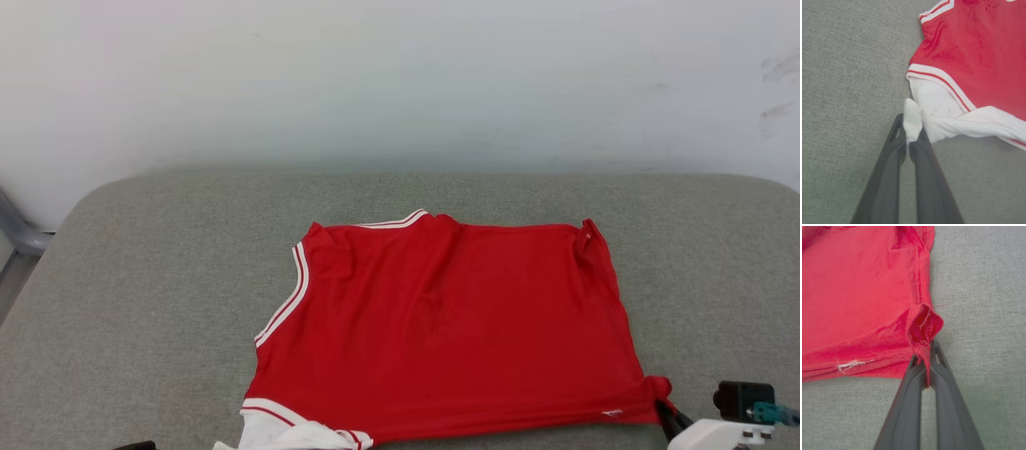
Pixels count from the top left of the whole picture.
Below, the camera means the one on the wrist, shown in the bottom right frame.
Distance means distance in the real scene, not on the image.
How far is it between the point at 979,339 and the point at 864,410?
11.6 centimetres

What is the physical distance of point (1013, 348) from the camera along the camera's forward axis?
12.0 cm

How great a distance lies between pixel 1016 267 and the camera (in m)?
0.153

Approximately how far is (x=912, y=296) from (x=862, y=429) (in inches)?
4.98

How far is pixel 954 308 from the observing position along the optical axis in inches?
5.77

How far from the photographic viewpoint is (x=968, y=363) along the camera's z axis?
0.409ft

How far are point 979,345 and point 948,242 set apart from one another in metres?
0.148

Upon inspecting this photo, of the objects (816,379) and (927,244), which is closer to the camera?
(816,379)

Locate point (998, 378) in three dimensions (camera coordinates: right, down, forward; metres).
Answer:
(0.067, 0.032, 0.116)

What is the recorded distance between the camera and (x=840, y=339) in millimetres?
158

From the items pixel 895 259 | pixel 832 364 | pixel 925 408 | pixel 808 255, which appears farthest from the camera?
pixel 808 255

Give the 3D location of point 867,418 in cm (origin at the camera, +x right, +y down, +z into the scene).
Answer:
(-3.8, 6.6, 12.8)

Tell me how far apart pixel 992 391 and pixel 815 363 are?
163 millimetres

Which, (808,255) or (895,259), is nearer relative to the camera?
(895,259)

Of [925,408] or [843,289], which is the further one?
[843,289]

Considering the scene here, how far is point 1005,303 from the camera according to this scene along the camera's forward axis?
0.452 feet

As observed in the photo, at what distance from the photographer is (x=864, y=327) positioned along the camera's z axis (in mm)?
158

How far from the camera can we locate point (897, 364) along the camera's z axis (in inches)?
5.34

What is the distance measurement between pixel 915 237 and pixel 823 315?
148 millimetres

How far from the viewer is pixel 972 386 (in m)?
0.118

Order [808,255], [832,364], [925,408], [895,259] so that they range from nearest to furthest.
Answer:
[925,408]
[832,364]
[895,259]
[808,255]

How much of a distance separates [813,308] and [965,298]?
0.565 feet

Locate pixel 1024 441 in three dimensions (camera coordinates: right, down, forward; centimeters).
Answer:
(7.8, 7.3, 9.8)
